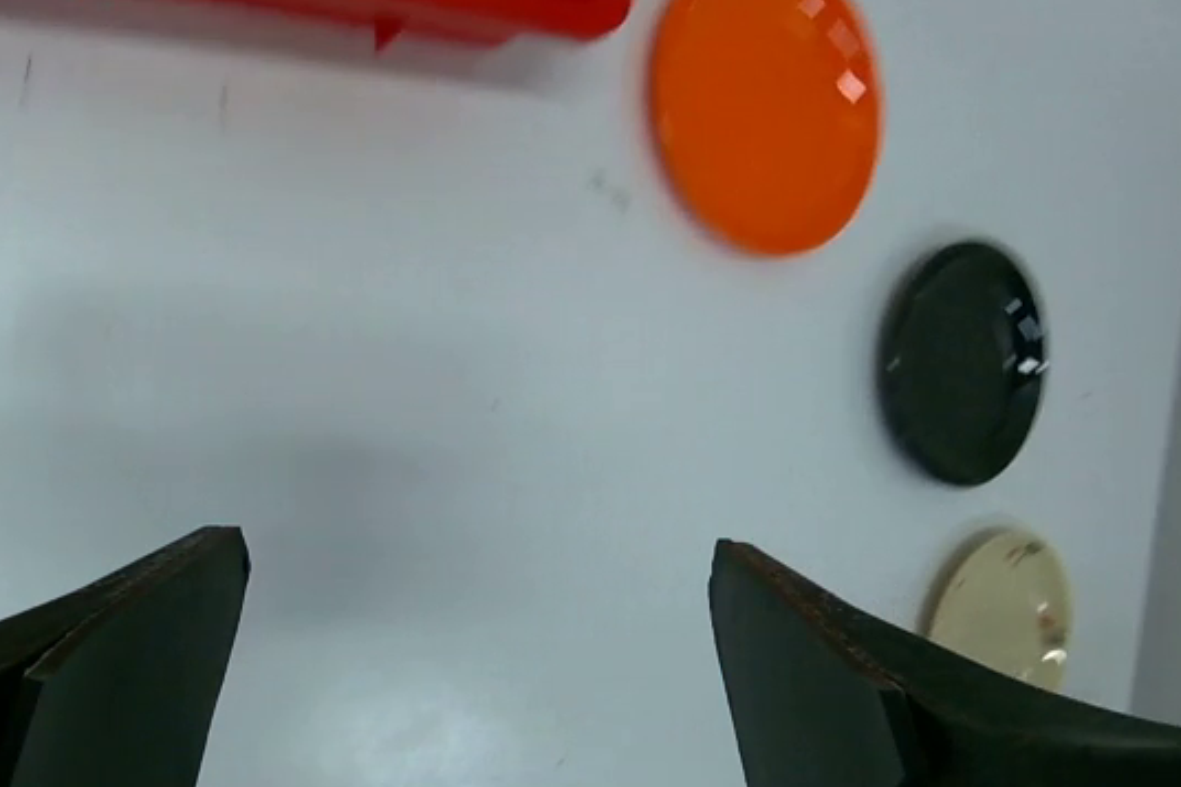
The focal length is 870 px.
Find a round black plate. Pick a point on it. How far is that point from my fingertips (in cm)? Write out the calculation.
Where the fingertips would meet: at (471, 552), depth: about 14.9 cm
Round black plate: at (963, 364), depth: about 52.9 cm
Forward = object depth - fingertip depth = 52.9 - 14.9 = 38.0 cm
Right of the fingertips: about 28.7 cm
Down from the fingertips: about -7.2 cm
Distance = sqrt(forward^2 + right^2 + down^2) = sqrt(38.0^2 + 28.7^2 + (-7.2)^2) = 48.2 cm
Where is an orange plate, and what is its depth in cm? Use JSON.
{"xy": [763, 73], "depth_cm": 43.0}
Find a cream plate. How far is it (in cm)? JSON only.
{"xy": [1003, 607], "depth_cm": 58.1}
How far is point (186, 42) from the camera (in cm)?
30.8
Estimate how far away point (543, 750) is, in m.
0.414
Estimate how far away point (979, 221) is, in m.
0.534
